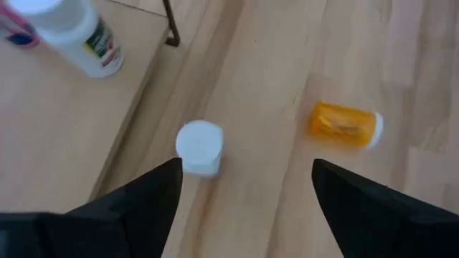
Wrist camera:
To stop the white-capped bottle at <69, 24> from being pushed sideways into the amber yellow-lidded bottle at <351, 126>, which side of the white-capped bottle at <69, 24> should a stopper go on, right or left, as the camera sees it?
1: right
2: left
1
When swapping the amber yellow-lidded bottle at <351, 126> and the white cap at <199, 137>, which object travels toward the right of the frame: the amber yellow-lidded bottle at <351, 126> or the white cap at <199, 137>?
1: the white cap
2: the amber yellow-lidded bottle
1
Suppose the picture is shown in a mirror. Does the white-capped bottle at <69, 24> then appear on the left?
1: yes
2: no
2
Trimming the picture strip by strip from its top, does the white-capped bottle at <69, 24> survive longer than the amber yellow-lidded bottle at <351, 126>?
1: yes
2: no
2
